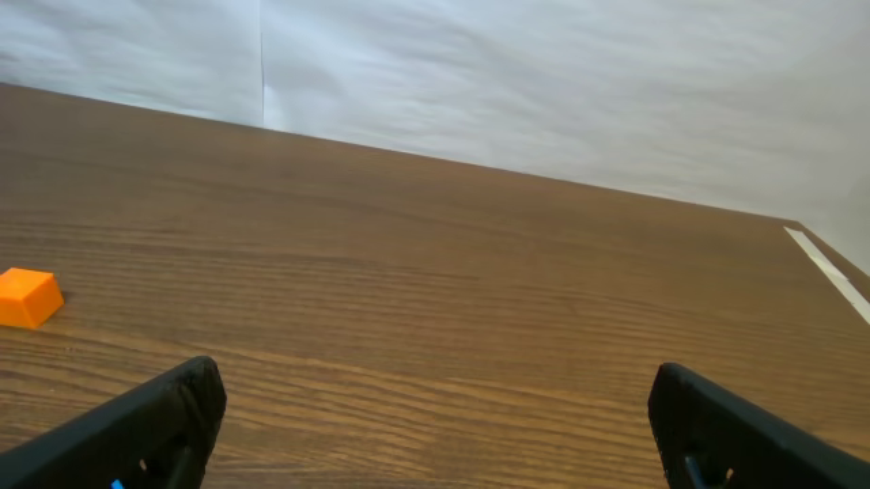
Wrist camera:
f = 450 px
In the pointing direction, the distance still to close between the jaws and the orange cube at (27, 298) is 12.7 centimeters.
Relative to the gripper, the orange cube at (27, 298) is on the left.
